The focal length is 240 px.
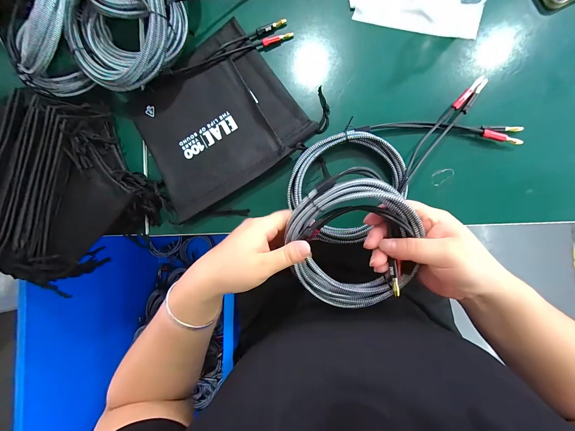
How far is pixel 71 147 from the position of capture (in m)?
0.336

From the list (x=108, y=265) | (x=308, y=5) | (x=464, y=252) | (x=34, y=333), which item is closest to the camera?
(x=464, y=252)

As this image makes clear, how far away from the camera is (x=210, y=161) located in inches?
13.83

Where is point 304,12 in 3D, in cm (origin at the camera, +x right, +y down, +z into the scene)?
(2.4, -28.7, 34.1)

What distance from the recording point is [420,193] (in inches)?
12.46

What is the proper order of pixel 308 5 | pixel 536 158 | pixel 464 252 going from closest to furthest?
pixel 464 252 < pixel 536 158 < pixel 308 5

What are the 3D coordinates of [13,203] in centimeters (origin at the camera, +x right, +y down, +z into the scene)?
(-34.3, -1.5, 30.3)

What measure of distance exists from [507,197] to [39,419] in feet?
4.005

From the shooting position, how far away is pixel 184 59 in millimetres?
353

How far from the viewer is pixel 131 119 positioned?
372mm

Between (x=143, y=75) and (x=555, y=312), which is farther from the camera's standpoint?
(x=143, y=75)

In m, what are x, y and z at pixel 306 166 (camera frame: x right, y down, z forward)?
(0.025, -0.064, 0.318)

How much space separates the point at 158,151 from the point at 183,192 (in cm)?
8.0

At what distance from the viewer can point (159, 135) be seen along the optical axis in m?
0.368

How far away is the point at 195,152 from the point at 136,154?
0.100 metres

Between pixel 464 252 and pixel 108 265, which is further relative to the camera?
pixel 108 265

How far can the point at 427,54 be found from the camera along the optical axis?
318mm

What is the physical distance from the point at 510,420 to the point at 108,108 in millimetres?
556

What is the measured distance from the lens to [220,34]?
0.354 metres

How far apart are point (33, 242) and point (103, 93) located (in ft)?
0.789

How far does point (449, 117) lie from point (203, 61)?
0.342 metres

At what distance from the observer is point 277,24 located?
13.46 inches

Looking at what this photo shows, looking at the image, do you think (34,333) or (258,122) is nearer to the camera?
(258,122)
